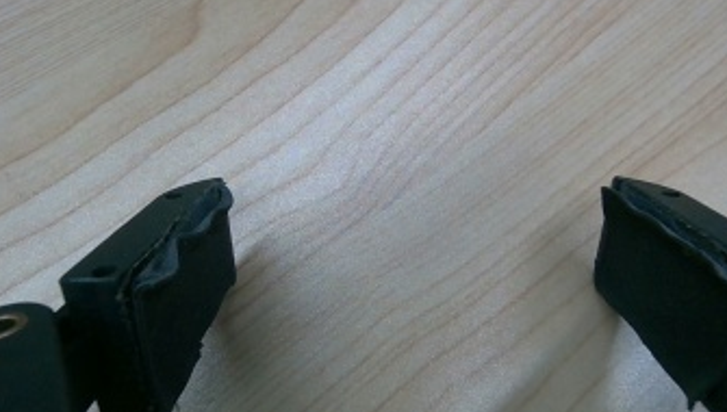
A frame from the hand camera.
Which object lies further away from the lens, the surface at x=563, y=185 or the surface at x=719, y=282? Reply in plain English.

The surface at x=563, y=185, I'd say.

Which of the surface at x=103, y=226 or the surface at x=723, y=5 is the shorter distance from the camera? Reply in plain English.

That's the surface at x=103, y=226.

The surface at x=576, y=254 is how far from the camera? No need to be exact. Reply in plain English.

Looks like 10 centimetres.

I want to know how far the surface at x=103, y=226 is from the surface at x=359, y=159. No need to be exact. Reply in plain English.

Close to 6 centimetres.

Where along the depth axis is the surface at x=437, y=280, counting from the camera? No need to be exact. Reply in plain English.

It's roughly 10 centimetres from the lens.

